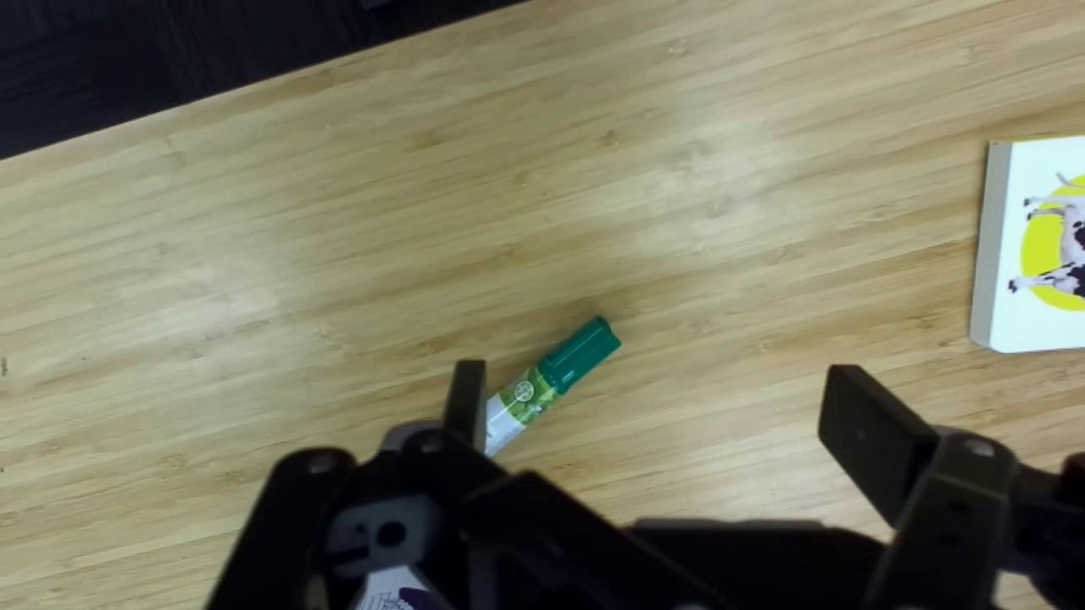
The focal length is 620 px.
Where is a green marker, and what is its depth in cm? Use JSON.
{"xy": [540, 386], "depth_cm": 26.6}
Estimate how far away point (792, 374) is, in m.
0.287
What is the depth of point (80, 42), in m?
1.060
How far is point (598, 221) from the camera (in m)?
0.268
